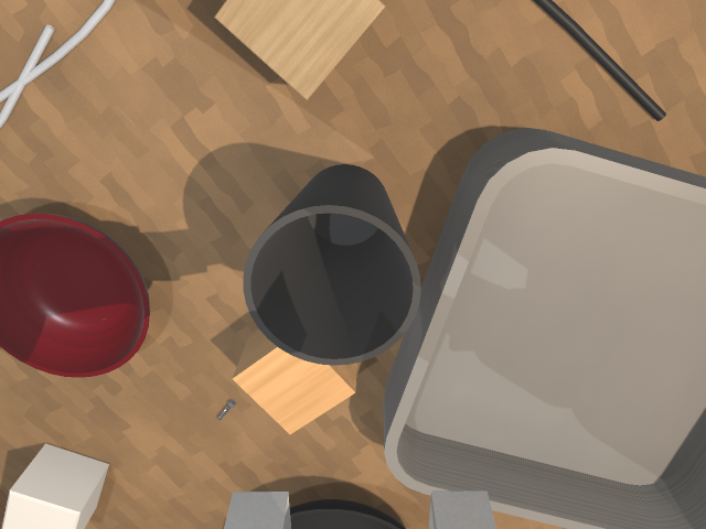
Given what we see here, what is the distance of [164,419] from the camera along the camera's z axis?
0.375 meters

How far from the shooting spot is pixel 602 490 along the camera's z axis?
36.4 cm

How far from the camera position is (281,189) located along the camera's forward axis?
30.9cm

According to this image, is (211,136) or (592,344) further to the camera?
(592,344)

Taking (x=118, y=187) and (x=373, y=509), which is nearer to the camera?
(x=118, y=187)

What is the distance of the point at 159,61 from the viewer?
0.284 meters

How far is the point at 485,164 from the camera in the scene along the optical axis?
0.888 ft

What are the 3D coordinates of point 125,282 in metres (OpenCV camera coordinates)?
(-0.131, 0.010, 0.330)

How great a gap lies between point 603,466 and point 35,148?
39.1cm

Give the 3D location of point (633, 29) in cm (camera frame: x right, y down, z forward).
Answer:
(13.2, -11.1, 27.0)

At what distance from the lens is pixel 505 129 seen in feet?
0.955

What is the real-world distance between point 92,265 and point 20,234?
39 mm

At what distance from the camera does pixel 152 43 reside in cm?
28.1

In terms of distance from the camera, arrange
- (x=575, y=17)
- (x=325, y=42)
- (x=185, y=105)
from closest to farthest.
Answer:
(x=325, y=42) → (x=575, y=17) → (x=185, y=105)

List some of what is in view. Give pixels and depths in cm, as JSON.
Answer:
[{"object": "tray", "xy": [560, 341], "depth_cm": 33.6}, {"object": "block", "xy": [291, 382], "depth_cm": 30.3}, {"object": "cube", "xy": [55, 492], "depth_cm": 35.8}, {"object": "bowl", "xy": [68, 297], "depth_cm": 33.6}, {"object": "bolt", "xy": [226, 409], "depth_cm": 36.5}, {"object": "cup", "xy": [334, 271], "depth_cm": 29.1}]

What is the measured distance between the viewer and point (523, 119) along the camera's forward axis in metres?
0.289

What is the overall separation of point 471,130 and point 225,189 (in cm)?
13.4

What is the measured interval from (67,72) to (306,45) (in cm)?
13.7
